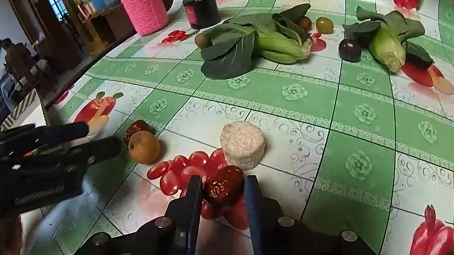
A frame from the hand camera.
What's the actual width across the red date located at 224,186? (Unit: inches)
1.2 inches
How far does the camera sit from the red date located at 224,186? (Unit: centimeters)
12.1 centimeters
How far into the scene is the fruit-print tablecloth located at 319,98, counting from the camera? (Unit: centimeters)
16.9 centimeters
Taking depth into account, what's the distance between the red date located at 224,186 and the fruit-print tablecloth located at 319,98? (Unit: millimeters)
116 millimeters
